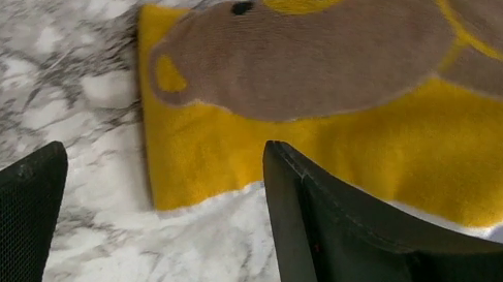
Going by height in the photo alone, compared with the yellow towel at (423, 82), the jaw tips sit lower.
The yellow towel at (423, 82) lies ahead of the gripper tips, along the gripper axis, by 1.9 inches.
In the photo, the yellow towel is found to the right of the gripper.
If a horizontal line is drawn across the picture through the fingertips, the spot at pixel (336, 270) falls below it.
